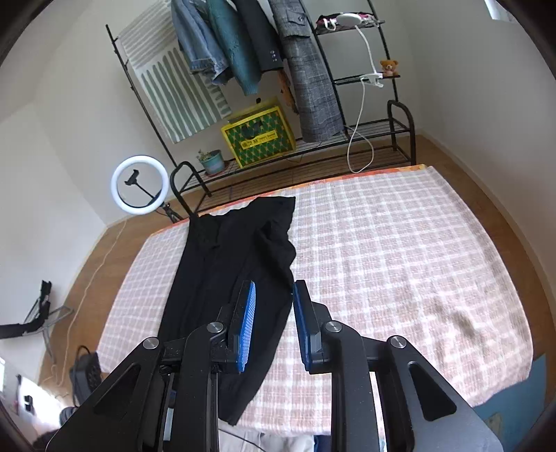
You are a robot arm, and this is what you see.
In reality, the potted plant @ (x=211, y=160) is 5.2 inches wide.
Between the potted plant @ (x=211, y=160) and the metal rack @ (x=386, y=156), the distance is 42.6 inches.
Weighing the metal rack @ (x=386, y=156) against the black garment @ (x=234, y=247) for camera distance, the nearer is the black garment.
